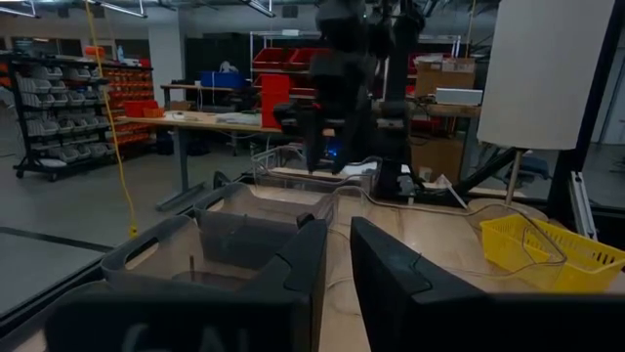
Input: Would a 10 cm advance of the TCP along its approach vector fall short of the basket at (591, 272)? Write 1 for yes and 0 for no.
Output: 1
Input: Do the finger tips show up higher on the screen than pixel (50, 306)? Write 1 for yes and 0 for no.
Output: 1
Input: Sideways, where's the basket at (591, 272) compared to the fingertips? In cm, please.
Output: Right: 33.2 cm
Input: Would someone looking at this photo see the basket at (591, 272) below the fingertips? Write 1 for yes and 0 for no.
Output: 1
